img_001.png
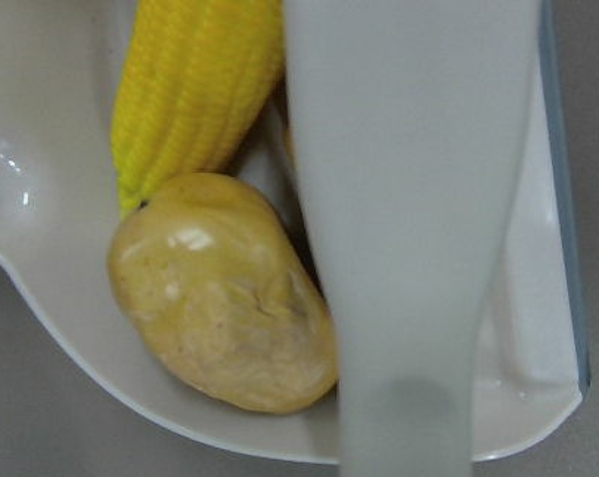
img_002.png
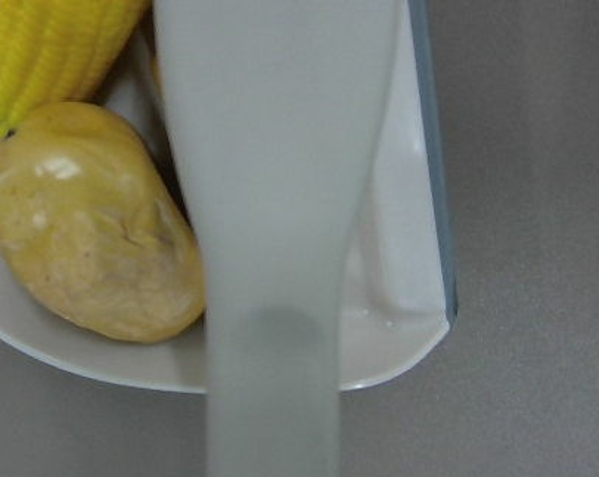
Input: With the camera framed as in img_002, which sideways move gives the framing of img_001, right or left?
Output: left
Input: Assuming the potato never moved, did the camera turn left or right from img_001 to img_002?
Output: right
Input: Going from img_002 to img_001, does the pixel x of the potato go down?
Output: no
